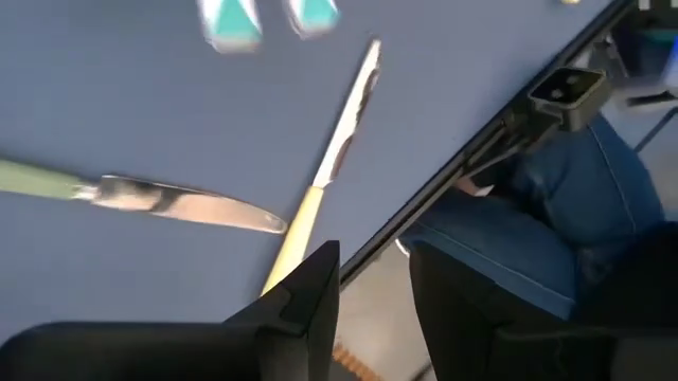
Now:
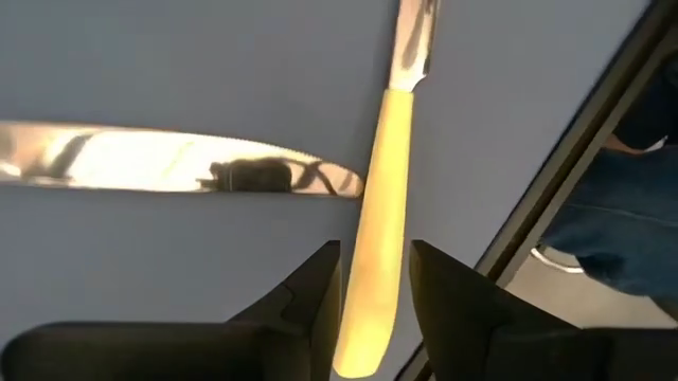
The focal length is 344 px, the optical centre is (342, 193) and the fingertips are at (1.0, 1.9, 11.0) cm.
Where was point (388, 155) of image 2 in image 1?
[303, 220]
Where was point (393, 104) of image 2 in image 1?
[312, 193]
